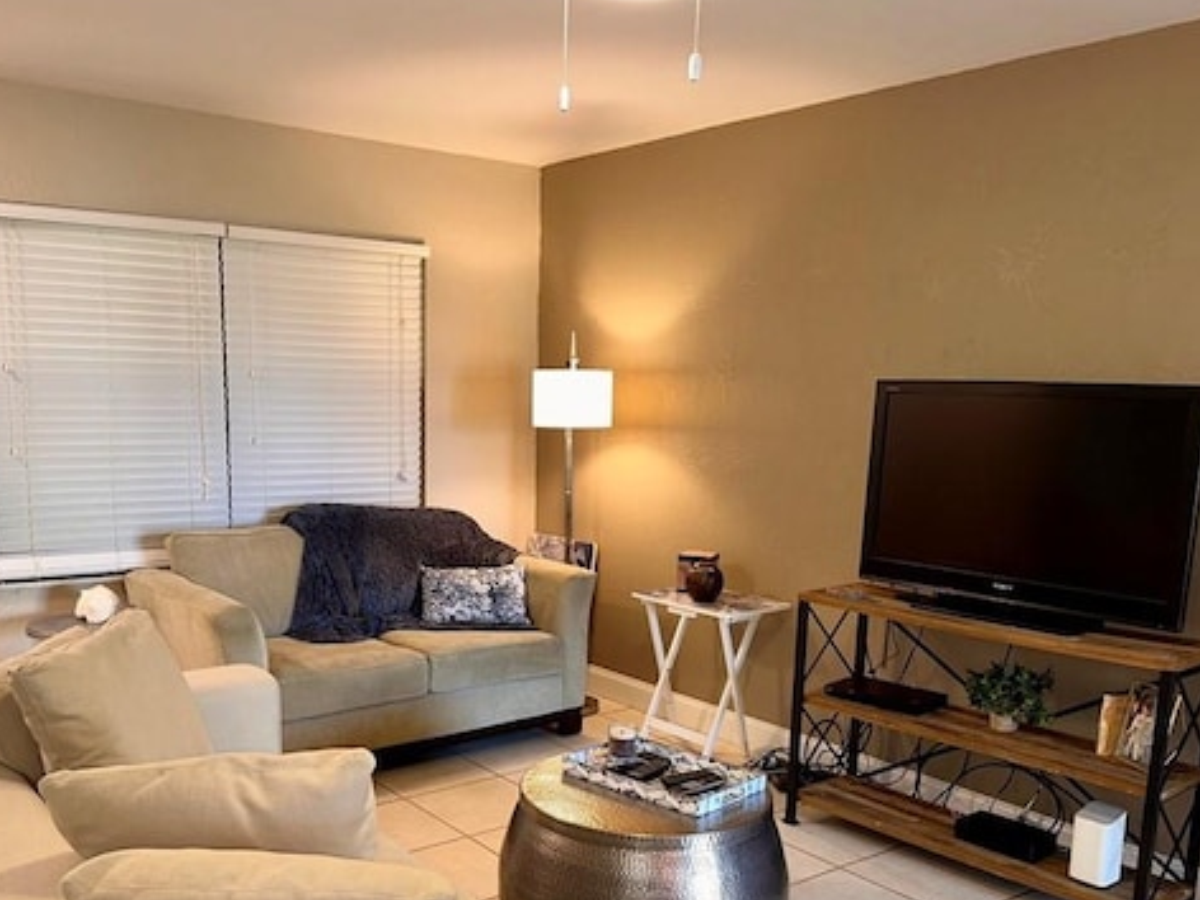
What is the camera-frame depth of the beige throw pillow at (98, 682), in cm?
199.7
